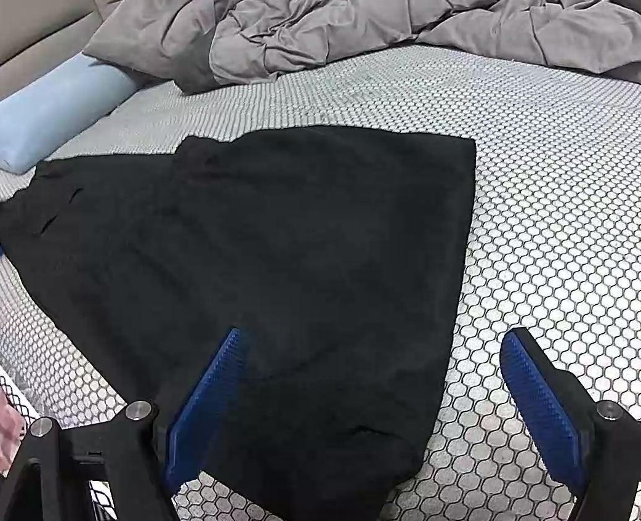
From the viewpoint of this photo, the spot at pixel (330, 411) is 15 cm away.
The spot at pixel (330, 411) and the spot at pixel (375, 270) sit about 8 cm from each other.
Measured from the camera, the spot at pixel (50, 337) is 22 cm away.
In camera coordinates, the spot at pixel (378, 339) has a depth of 17 cm.
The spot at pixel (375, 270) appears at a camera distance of 20 cm.
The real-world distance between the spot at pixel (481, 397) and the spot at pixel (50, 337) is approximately 27 cm.
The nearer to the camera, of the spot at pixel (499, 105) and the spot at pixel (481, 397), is the spot at pixel (481, 397).
